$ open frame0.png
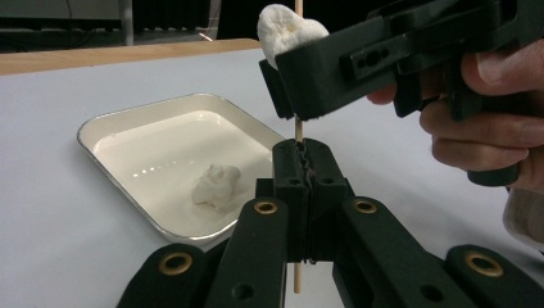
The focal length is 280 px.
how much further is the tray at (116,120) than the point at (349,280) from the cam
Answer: Estimated 17.1 centimetres.
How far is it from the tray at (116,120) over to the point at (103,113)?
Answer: Straight line: 3.8 centimetres.
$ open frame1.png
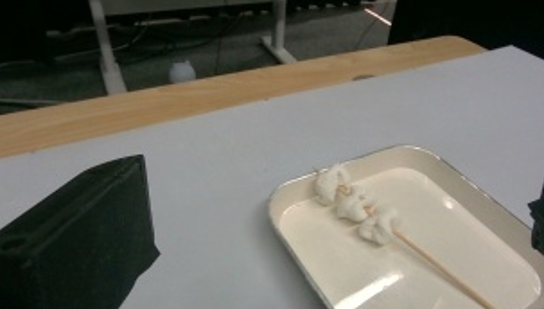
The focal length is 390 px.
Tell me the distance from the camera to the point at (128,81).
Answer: Maybe 163.6 centimetres.
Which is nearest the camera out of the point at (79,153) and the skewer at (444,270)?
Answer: It's the skewer at (444,270).
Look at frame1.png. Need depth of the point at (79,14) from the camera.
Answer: It's about 166.2 centimetres away.
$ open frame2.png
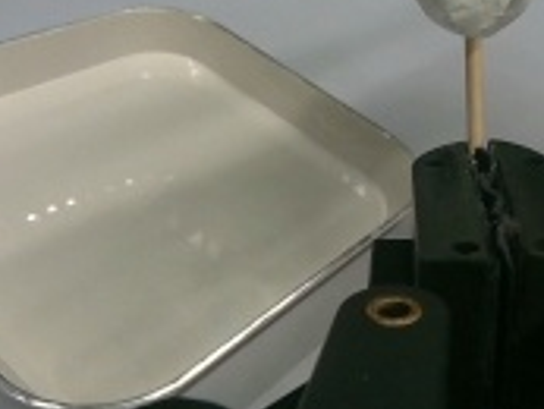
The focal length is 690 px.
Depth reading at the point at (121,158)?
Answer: About 25.5 centimetres from the camera.
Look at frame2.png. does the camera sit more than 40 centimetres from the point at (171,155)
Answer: No
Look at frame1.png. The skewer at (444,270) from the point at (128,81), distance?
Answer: The distance is about 160.3 centimetres.
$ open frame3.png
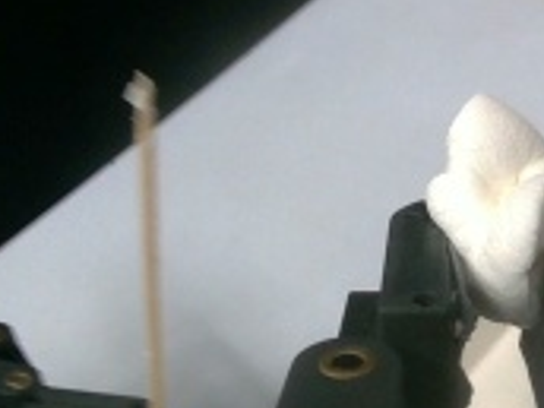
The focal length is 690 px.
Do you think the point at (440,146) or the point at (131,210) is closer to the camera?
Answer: The point at (440,146) is in front.
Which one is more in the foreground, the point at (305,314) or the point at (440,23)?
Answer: the point at (305,314)
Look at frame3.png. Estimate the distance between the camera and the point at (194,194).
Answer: It's 43.2 centimetres away.
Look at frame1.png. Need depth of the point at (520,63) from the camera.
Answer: I'd say 48.8 centimetres.
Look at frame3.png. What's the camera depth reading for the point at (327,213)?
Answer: Approximately 35.8 centimetres.
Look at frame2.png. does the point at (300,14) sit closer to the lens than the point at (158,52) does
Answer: No
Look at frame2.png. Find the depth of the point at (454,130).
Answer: About 29.4 centimetres.
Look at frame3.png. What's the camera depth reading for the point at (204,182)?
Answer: It's roughly 43.8 centimetres from the lens.
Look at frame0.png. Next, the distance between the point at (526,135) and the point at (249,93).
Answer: Around 30.1 centimetres.
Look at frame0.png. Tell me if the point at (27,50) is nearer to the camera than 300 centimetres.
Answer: Yes
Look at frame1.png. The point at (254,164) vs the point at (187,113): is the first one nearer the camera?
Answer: Yes
